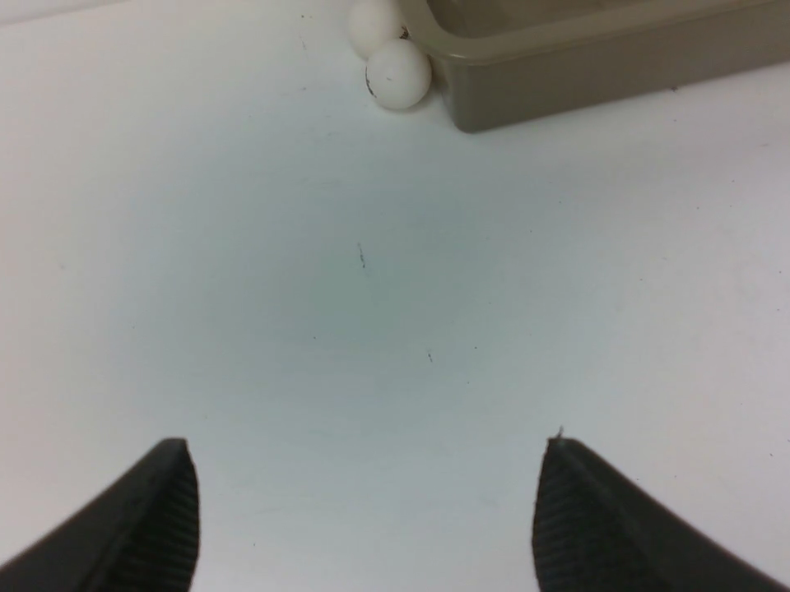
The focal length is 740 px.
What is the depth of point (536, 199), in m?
0.420
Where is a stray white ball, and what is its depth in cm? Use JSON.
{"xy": [397, 67], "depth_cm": 42.8}
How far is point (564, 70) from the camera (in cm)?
39.5
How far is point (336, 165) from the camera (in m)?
0.438
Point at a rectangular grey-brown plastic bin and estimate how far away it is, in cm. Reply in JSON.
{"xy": [535, 58], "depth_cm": 37.6}
